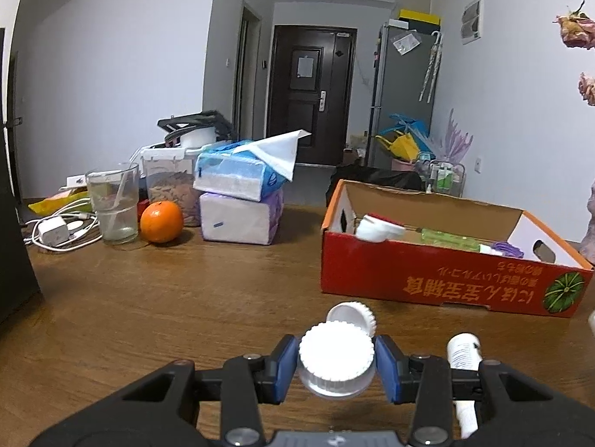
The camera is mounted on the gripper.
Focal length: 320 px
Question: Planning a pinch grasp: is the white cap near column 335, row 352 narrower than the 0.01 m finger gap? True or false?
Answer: False

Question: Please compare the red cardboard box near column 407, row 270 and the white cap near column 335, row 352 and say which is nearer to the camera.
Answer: white cap

